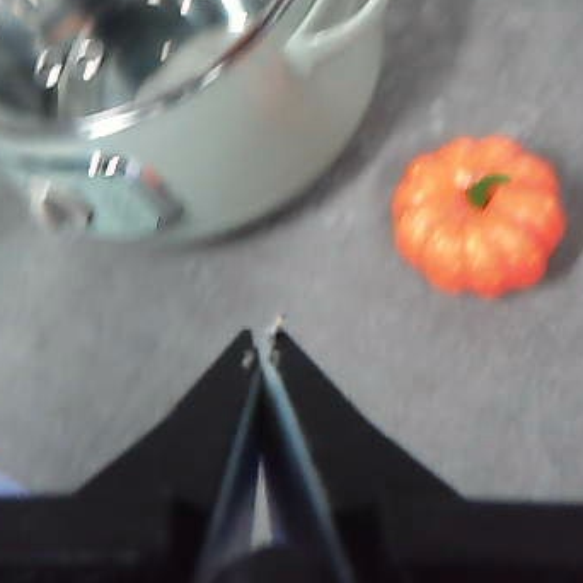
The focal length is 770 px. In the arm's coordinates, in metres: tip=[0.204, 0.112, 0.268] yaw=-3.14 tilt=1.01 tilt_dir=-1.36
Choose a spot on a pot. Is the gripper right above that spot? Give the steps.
Pot: pixel (155, 28)
Going straight down, the gripper lands at: (442, 580)
Error right in the image ≈ -0.150 m
Error up in the image ≈ 0.352 m
Image right, in the arm's axes = (cos(yaw), sin(yaw)) = (cos(-3.14), sin(-3.14)) = (-1.000, -0.002)
Image up, in the arm's axes = (-sin(yaw), cos(yaw)) = (0.002, -1.000)
Move = error right × image right + error up × image up = -0.150 × (-1.000, -0.002) + 0.352 × (0.002, -1.000) = (0.151, -0.352) m
Target = tip + move = (0.204, 0.112) + (0.151, -0.352) = (0.355, -0.240) m
Length of the move = √(0.151² + (-0.352)²) = 0.383 m
Lined up (within 0.02 m)? 0.383 ≥ 0.02, so no
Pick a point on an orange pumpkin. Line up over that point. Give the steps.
Orange pumpkin: pixel (478, 210)
Going straight down, the gripper lands at: (442, 580)
Error right in the image ≈ 0.042 m
Error up in the image ≈ 0.148 m
Image right, in the arm's axes = (cos(yaw), sin(yaw)) = (cos(-3.14), sin(-3.14)) = (-1.000, -0.002)
Image up, in the arm's axes = (-sin(yaw), cos(yaw)) = (0.002, -1.000)
Move = error right × image right + error up × image up = 0.042 × (-1.000, -0.002) + 0.148 × (0.002, -1.000) = (-0.042, -0.148) m
Target = tip + move = (0.204, 0.112) + (-0.042, -0.148) = (0.162, -0.036) m
Length of the move = √((-0.042)² + (-0.148)²) = 0.154 m
Lined up to begin with (within 0.02 m)? 0.154 ≥ 0.02, so no
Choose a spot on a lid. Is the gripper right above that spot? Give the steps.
Lid: pixel (69, 11)
Going straight down, the gripper lands at: (442, 580)
Error right in the image ≈ -0.196 m
Error up in the image ≈ 0.344 m
Image right, in the arm's axes = (cos(yaw), sin(yaw)) = (cos(-3.14), sin(-3.14)) = (-1.000, -0.002)
Image up, in the arm's axes = (-sin(yaw), cos(yaw)) = (0.002, -1.000)
Move = error right × image right + error up × image up = -0.196 × (-1.000, -0.002) + 0.344 × (0.002, -1.000) = (0.197, -0.344) m
Target = tip + move = (0.204, 0.112) + (0.197, -0.344) = (0.401, -0.232) m
Length of the move = √(0.197² + (-0.344)²) = 0.396 m
Lined up (within 0.02 m)? 0.396 ≥ 0.02, so no
